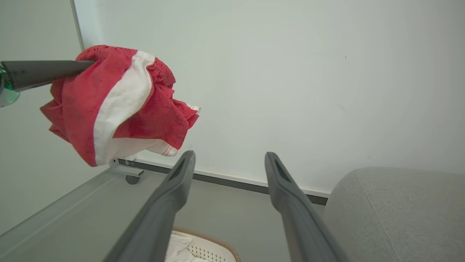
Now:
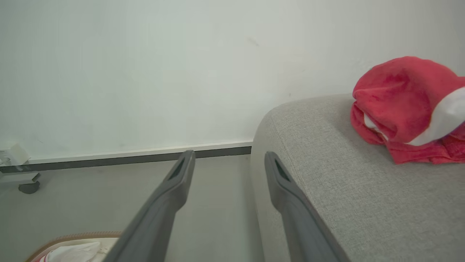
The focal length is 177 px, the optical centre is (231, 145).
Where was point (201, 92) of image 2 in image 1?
[285, 139]
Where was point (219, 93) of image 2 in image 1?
[301, 142]
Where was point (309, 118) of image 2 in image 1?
[397, 186]
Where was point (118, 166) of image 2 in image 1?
[197, 181]
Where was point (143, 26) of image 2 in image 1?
[256, 85]
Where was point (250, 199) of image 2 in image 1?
hidden
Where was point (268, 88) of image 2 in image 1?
[348, 147]
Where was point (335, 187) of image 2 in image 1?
[419, 249]
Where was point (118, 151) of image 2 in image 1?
[202, 169]
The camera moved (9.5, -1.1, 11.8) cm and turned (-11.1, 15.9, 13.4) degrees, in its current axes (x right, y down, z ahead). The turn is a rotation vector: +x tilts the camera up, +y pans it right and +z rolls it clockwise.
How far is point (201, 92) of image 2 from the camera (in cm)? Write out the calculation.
Same point in image 1: (285, 139)
Lens distortion: small
Without the rotation = (285, 139) rotated by (11.1, -15.9, -13.4) degrees = (229, 98)
Shift in x = 229 − 201 = 28 px
Pixels from centre = 229 − 231 = -2 px
Depth = (focal length × move right − pixels from centre × move ahead) ÷ shift = (177 × 9.5 − (-2) × 11.8) ÷ 28 = (1681.5 − (-23.6)) ÷ 28 = 1705.1 ÷ 28 = 60.9 cm
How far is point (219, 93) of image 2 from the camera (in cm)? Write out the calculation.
Same point in image 1: (301, 142)
Lens distortion: small
Without the rotation = (301, 142) rotated by (11.1, -15.9, -13.4) degrees = (244, 98)
Shift in x = 244 − 219 = 25 px
Pixels from centre = 244 − 231 = 13 px
Depth = (focal length × move right − pixels from centre × move ahead) ÷ shift = (177 × 9.5 − 13 × 11.8) ÷ 25 = (1681.5 − 153.4) ÷ 25 = 1528.1 ÷ 25 = 61.1 cm
